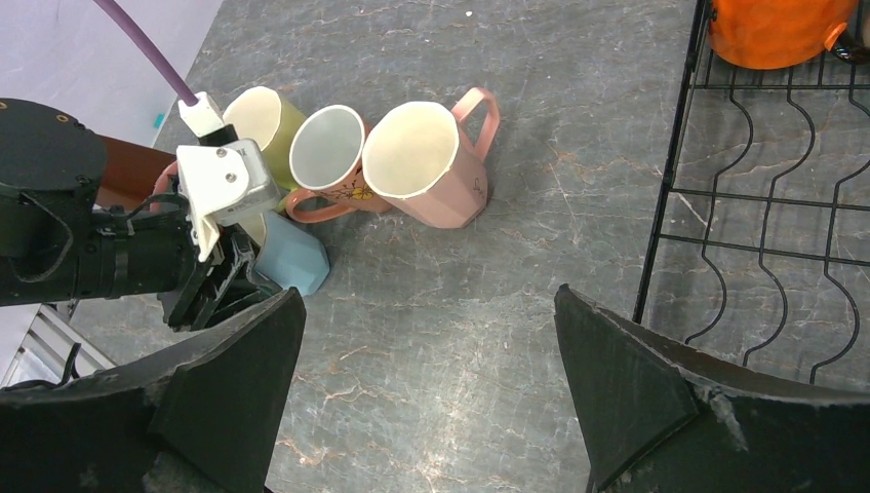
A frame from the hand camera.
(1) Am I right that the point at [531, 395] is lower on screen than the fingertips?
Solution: yes
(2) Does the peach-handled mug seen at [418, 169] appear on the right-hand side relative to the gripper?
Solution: no
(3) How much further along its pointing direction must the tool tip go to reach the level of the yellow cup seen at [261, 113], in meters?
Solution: 0.291 m
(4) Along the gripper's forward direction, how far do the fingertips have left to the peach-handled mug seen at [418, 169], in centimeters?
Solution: 20.3 cm
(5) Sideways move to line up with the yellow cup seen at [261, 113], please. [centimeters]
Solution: left 16.6 cm
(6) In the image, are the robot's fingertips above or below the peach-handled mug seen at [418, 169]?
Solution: below
